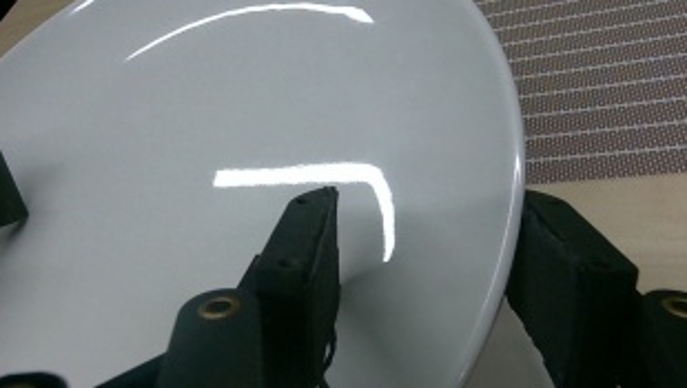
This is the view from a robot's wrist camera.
<question>From this vantage point, how far off is point (521, 67)? A rough figure will do.</question>
<answer>The depth of point (521, 67) is 237 mm.</answer>
<question>the depth at point (641, 58)? A rough figure will do.</question>
<answer>Seen from the camera, point (641, 58) lies at a depth of 213 mm.</answer>
<question>Give me the depth of point (182, 258). A rough figure will do.</question>
<answer>The estimated depth of point (182, 258) from the camera is 154 mm.</answer>
<question>Work out how far point (426, 43) is from the camera's viewpoint. A rough figure will do.</question>
<answer>From the viewpoint of this photo, point (426, 43) is 130 mm away.</answer>
<question>Find the depth of point (182, 41). A rough figure will do.</question>
<answer>The range from the camera to point (182, 41) is 186 mm.</answer>
<question>What is the distance between the camera and point (253, 180)? A rough figure will do.</question>
<answer>Along the camera's viewing axis, point (253, 180) is 156 mm out.</answer>
